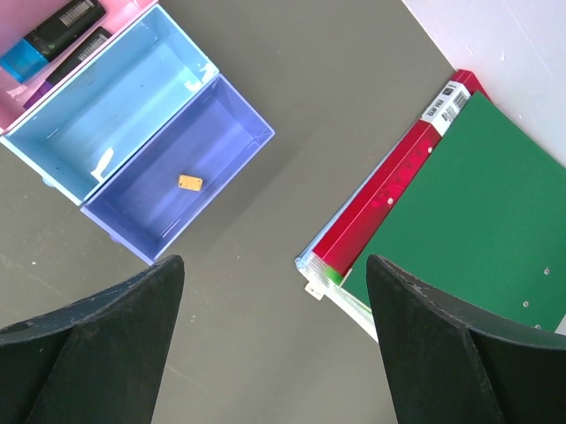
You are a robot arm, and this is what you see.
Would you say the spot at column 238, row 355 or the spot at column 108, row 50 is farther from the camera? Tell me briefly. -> The spot at column 238, row 355, by depth.
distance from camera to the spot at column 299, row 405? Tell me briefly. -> Around 44.1 cm.
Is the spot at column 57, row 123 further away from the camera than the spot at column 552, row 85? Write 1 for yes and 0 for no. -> 0
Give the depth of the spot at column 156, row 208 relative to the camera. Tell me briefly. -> Somewhere near 36.6 cm.
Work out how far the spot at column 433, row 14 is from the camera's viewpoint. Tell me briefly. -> That's 42.0 cm.
